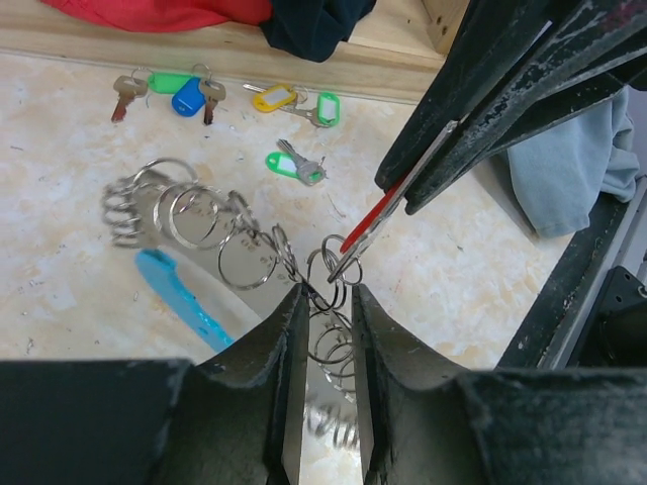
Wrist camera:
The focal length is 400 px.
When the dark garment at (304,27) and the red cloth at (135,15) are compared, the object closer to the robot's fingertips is the dark garment.
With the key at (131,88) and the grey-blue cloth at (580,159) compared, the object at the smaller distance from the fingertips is the key.
